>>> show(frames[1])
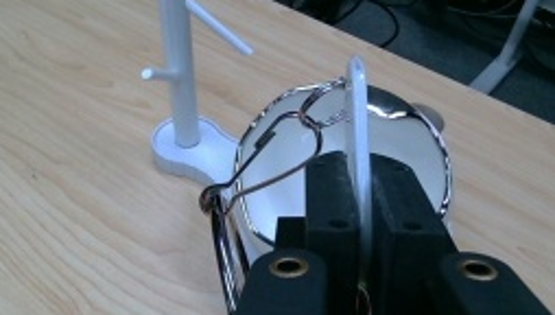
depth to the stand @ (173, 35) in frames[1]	33cm
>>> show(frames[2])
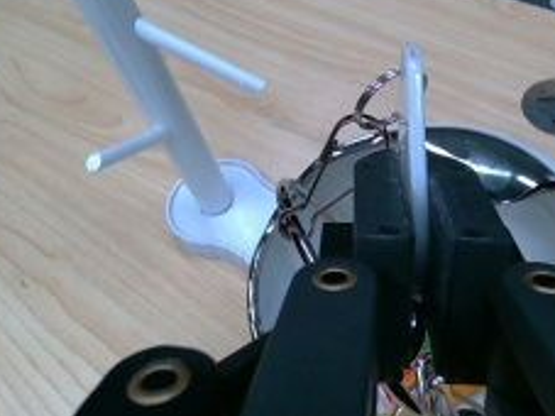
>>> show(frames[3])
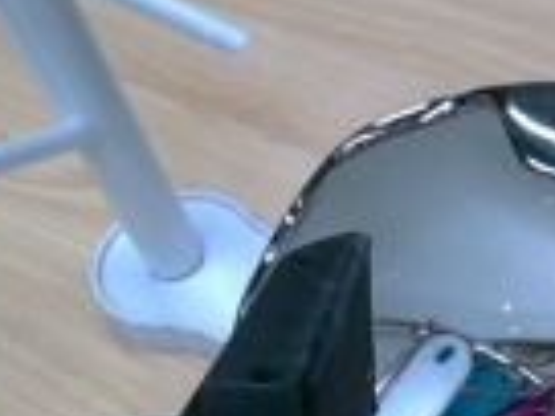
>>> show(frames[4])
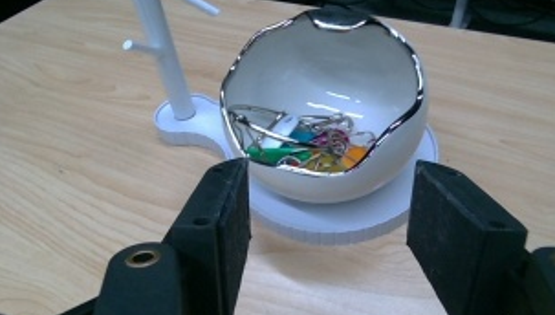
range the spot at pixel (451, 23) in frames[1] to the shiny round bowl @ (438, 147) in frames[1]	171cm
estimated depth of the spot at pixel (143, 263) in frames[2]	32cm
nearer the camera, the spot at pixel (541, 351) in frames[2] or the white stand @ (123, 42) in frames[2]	the spot at pixel (541, 351) in frames[2]
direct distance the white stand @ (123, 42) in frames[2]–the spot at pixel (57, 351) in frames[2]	17cm
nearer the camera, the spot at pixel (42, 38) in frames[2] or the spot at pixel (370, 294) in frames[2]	the spot at pixel (370, 294) in frames[2]
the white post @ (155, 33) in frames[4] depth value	32cm
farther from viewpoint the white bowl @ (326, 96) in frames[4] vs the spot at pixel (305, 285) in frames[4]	the white bowl @ (326, 96) in frames[4]
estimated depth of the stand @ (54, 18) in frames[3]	24cm
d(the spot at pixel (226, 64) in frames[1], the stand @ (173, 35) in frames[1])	18cm
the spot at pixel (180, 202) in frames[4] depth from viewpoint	32cm
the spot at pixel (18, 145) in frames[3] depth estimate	24cm
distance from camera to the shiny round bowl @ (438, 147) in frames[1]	28cm
